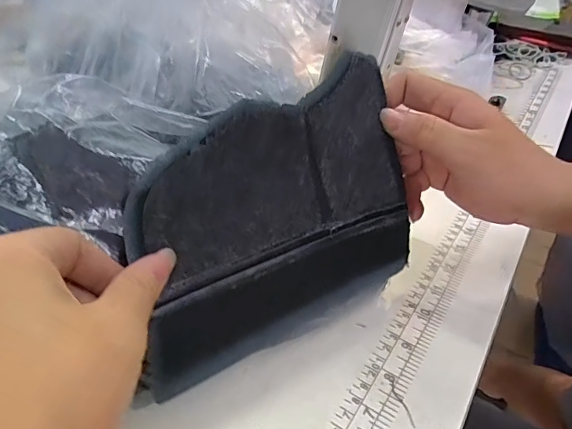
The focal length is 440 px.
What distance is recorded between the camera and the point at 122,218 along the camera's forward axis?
0.646 ft

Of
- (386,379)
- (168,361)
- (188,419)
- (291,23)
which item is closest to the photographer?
(168,361)

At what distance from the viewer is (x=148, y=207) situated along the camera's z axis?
20.2 cm

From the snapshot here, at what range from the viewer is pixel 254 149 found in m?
0.224

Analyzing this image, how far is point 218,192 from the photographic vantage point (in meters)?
0.215

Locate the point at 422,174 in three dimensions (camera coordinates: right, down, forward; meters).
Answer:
(0.090, -0.027, 0.292)

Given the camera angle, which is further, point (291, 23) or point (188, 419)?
point (291, 23)

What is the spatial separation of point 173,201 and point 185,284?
3.9 centimetres

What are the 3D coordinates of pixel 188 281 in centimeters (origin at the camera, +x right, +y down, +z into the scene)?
(-4.5, 3.1, 20.4)

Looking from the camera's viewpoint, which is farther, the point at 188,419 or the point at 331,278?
the point at 331,278

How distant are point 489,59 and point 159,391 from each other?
0.493 m

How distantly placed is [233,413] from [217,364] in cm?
3.6

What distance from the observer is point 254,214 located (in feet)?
0.729

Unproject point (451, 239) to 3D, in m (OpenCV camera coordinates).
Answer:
(0.129, 0.019, 0.346)

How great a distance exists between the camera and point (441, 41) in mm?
483

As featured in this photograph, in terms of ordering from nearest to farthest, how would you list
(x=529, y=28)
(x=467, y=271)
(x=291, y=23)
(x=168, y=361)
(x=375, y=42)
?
(x=168, y=361) → (x=467, y=271) → (x=375, y=42) → (x=291, y=23) → (x=529, y=28)

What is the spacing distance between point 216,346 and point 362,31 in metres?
0.321

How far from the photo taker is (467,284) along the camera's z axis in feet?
1.006

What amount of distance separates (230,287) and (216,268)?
0.012m

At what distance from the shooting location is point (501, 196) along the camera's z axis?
0.250m

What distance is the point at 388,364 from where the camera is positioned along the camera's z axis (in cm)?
25.6

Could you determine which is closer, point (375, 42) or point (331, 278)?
point (331, 278)

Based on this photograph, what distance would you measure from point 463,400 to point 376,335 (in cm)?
5.8
